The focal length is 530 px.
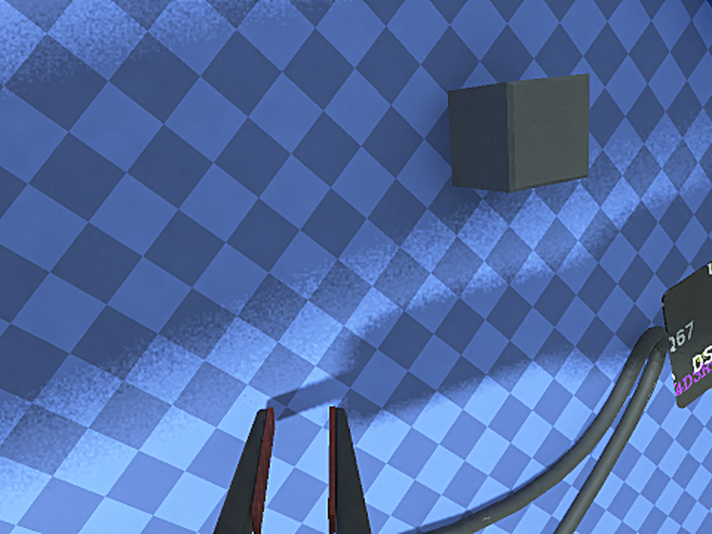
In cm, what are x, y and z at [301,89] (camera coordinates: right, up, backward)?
(-1.3, 4.1, -12.3)

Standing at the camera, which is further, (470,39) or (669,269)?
(669,269)

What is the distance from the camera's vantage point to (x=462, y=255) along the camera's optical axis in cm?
15.2

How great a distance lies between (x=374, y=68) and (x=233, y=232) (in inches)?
2.07

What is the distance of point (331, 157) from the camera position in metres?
0.130

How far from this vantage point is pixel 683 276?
196 millimetres

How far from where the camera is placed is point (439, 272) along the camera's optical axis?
15.0 centimetres

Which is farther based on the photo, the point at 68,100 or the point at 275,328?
the point at 275,328

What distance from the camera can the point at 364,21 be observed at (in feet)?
0.413

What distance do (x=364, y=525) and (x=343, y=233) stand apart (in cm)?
6.7

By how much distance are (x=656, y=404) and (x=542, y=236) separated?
0.095 metres

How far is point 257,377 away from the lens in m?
0.133

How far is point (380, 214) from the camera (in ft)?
0.454

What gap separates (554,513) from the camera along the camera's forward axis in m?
0.194

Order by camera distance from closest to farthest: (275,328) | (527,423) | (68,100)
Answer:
(68,100)
(275,328)
(527,423)

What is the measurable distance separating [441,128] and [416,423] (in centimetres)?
8.5

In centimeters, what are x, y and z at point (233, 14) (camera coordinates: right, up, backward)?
(-2.6, 5.4, -11.3)
